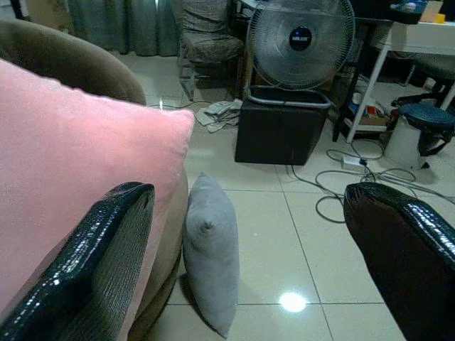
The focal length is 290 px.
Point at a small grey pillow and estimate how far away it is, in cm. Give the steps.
Position in the image: (210, 263)
Edge pixels: (183, 255), (238, 255)
Size in pixels = 238 - 183 = 55 px
True size ≈ 14.5 cm
Depth = focal length · true size / size in pixels = 290 · 14.5 / 55 = 76.5 cm
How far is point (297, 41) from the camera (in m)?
1.23
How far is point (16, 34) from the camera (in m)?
0.77
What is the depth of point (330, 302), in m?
0.91
